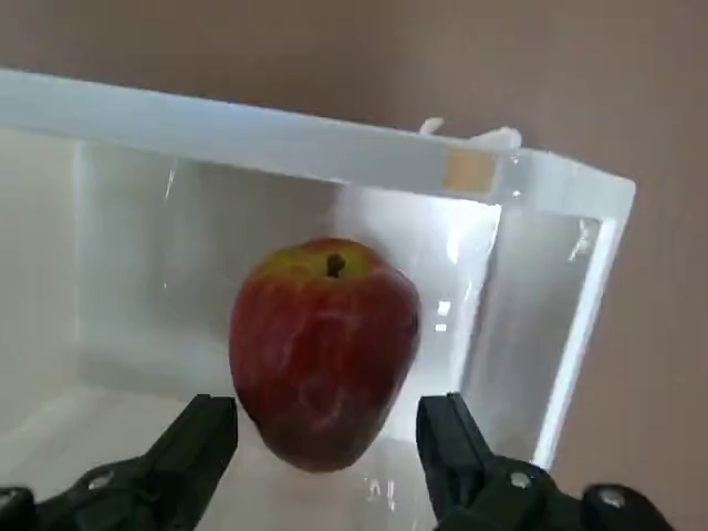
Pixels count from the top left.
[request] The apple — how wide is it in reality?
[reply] 6.4 centimeters
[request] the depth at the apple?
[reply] 13.0 centimeters
